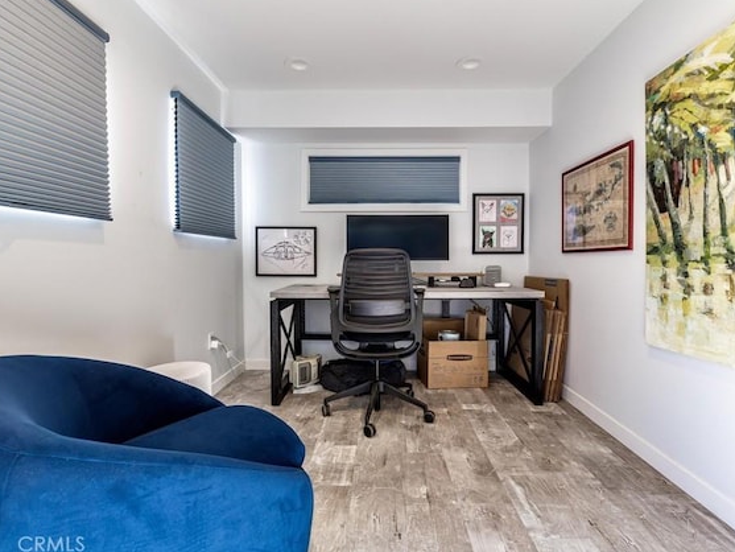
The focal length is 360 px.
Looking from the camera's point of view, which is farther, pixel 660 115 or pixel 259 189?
pixel 259 189

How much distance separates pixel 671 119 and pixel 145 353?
2.89 metres

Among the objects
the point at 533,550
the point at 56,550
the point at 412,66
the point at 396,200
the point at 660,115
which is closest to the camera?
the point at 56,550

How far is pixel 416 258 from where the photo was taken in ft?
10.7

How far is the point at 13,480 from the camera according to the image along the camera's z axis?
54cm

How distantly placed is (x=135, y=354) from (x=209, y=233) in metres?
1.04

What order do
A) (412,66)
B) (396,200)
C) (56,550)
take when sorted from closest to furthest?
(56,550) < (412,66) < (396,200)

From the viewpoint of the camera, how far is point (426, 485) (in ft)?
5.57

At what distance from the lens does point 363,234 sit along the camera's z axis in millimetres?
3236

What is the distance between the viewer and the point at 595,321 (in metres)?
2.34

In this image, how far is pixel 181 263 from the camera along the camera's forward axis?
2360 mm

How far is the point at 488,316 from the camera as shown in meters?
3.49

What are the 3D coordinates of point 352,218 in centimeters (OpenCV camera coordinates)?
(-13, -51, 323)

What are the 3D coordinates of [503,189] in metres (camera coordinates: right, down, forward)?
(1.29, -0.82, 3.43)

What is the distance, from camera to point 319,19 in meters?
2.03

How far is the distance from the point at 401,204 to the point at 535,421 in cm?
209

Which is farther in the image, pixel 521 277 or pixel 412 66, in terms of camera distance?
pixel 521 277

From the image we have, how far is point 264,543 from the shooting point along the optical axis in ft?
2.25

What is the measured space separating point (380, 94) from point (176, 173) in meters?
1.68

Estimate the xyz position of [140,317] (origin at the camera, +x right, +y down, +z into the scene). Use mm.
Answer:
(-1212, 221, 1937)

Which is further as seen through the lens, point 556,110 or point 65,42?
point 556,110

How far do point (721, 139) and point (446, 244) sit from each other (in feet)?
6.52

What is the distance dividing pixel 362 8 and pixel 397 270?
1483 millimetres
